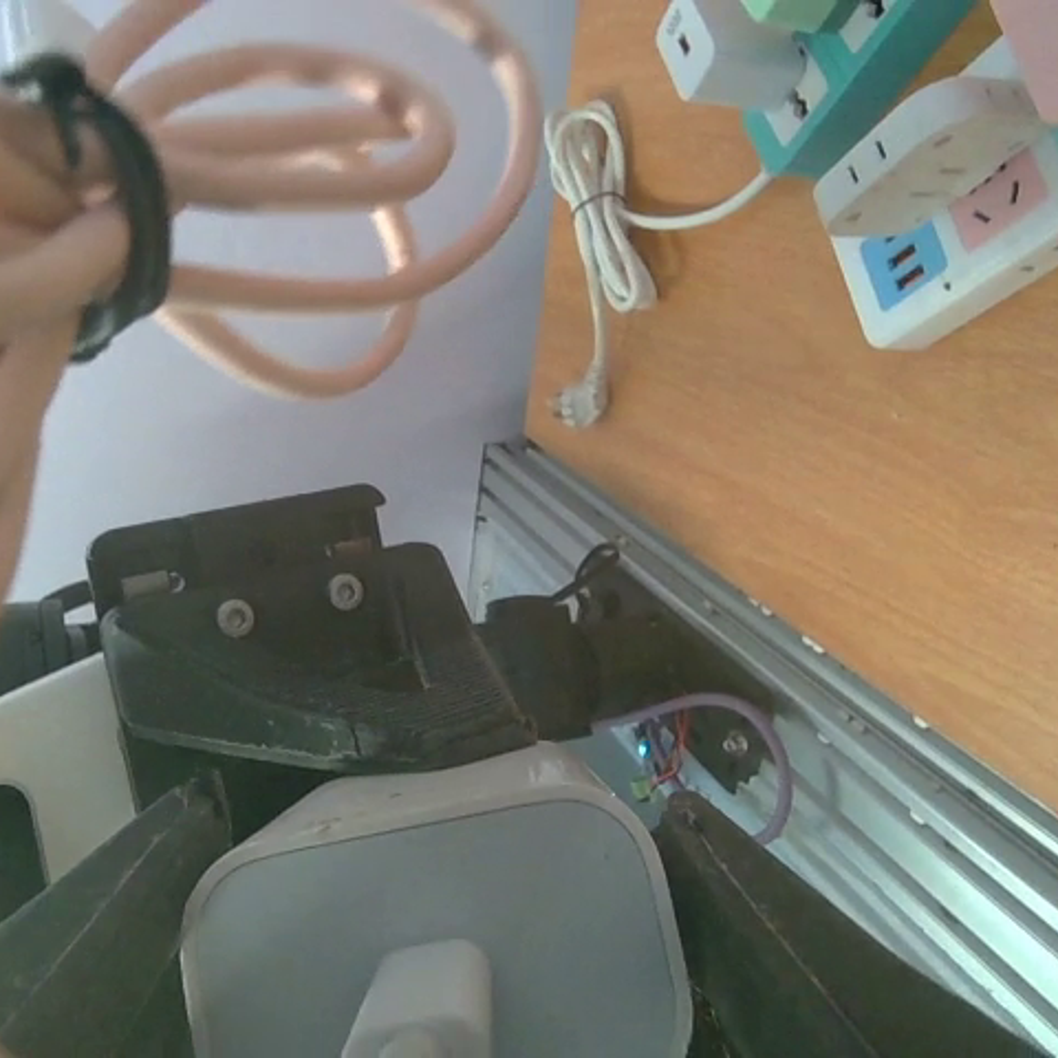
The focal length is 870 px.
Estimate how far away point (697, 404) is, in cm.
53.0
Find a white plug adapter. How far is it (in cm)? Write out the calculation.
Position in the image: (730, 60)
Edges: (662, 55), (803, 55)
Span in pixels = 803 - 662 = 141 px
True span ≈ 6.3 cm
Depth = focal length × true span / span in pixels = 870 × 6.3 / 141 = 38.9 cm
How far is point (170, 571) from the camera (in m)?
0.180
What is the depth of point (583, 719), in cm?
50.9
